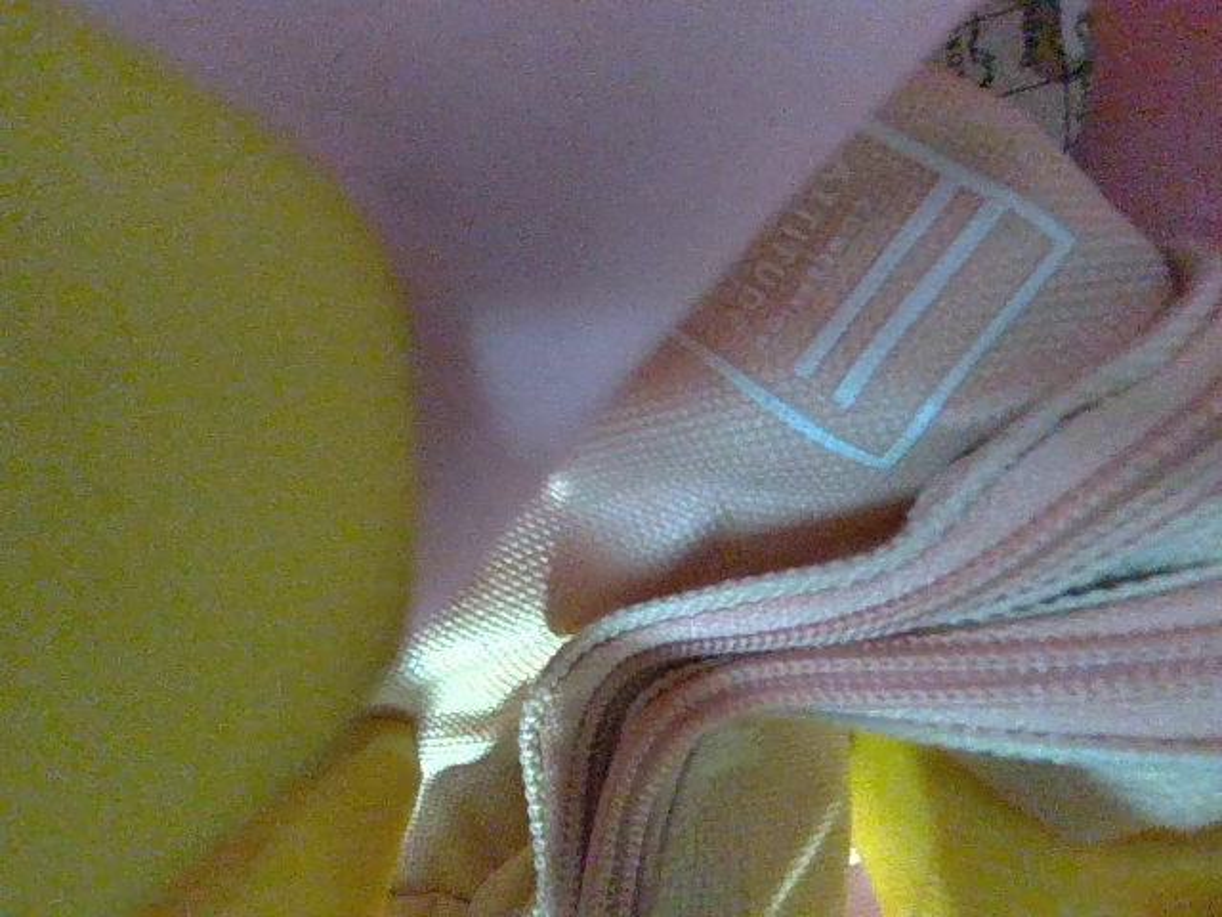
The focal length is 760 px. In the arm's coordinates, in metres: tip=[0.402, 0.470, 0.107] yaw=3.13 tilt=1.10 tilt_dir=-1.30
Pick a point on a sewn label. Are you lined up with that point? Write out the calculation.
Sewn label: at (898, 287)
Going straight down, the gripper lands at: (627, 745)
Error right in the picture: about 0.045 m
Error up in the picture: about 0.040 m
Picture right, in the arm's axes = (cos(yaw), sin(yaw)) = (cos(3.13), sin(3.13)) = (-1.000, 0.012)
Picture up, in the arm's axes = (-sin(yaw), cos(yaw)) = (-0.012, -1.000)
Move = error right * picture right + error up * picture up = 0.045 * (-1.000, 0.012) + 0.040 * (-0.012, -1.000) = (-0.045, -0.039) m
New position = tip + move = (0.402, 0.470) + (-0.045, -0.039) = (0.357, 0.431) m
Length of the move = sqrt((-0.045)^2 + (-0.039)^2) = 0.060 m
Lined up (within 0.02 m)? 0.060 >= 0.02, so no
